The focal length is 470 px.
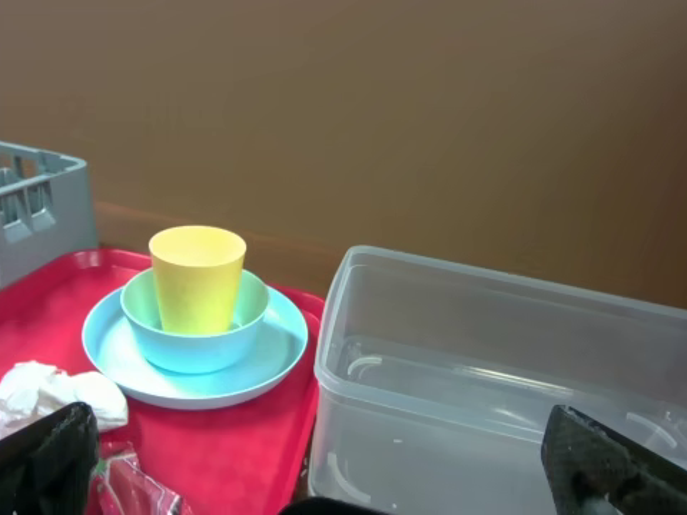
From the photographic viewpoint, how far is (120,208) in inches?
25.46

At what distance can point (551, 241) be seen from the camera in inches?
23.41

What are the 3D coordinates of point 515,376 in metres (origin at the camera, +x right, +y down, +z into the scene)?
(0.153, 0.106, 0.420)

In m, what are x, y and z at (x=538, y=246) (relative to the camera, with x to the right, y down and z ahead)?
(0.247, -0.014, 0.601)

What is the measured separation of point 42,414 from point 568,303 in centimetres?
39.4

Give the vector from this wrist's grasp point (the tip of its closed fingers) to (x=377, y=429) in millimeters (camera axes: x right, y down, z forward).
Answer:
(22, 56, 149)

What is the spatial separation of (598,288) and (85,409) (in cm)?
64.6

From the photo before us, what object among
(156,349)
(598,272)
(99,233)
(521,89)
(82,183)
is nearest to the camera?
(156,349)

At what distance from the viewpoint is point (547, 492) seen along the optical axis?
0.25 meters

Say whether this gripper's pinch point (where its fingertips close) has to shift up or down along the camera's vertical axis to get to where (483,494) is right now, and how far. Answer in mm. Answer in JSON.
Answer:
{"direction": "down", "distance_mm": 96}

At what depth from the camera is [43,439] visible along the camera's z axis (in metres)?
0.07

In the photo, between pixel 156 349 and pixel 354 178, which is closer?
pixel 156 349

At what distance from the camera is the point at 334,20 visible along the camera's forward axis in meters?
0.52

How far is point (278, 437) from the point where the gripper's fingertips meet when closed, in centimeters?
24.9

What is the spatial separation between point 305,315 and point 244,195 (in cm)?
23.7

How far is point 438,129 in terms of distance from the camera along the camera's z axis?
0.56 m

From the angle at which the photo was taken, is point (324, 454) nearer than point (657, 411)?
Yes

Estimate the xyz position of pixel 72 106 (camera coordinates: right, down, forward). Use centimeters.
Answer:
(-36.7, -20.4, 60.6)

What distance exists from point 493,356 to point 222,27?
470 mm

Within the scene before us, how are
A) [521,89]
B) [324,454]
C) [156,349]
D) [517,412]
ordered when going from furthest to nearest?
[521,89] > [517,412] > [156,349] > [324,454]

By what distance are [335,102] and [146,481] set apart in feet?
1.47

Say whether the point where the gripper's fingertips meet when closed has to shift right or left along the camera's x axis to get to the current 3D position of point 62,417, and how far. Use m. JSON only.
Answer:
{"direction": "left", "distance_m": 0.046}

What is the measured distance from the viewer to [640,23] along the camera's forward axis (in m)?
0.49

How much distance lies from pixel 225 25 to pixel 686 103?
1.702 feet

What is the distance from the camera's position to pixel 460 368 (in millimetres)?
422

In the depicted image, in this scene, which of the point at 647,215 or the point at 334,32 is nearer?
the point at 334,32

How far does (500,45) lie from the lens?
511mm
